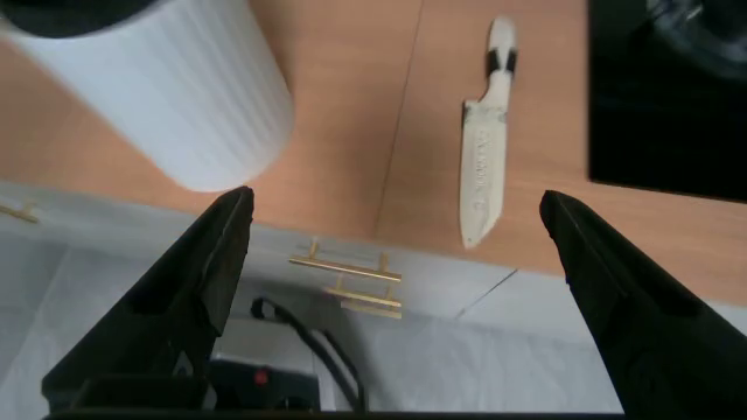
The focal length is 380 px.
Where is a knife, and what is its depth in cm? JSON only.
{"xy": [483, 158], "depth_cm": 36.2}
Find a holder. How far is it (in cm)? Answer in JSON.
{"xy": [175, 99], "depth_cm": 26.2}
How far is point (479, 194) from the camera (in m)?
0.350
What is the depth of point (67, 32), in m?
0.209
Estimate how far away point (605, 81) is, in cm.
40.5
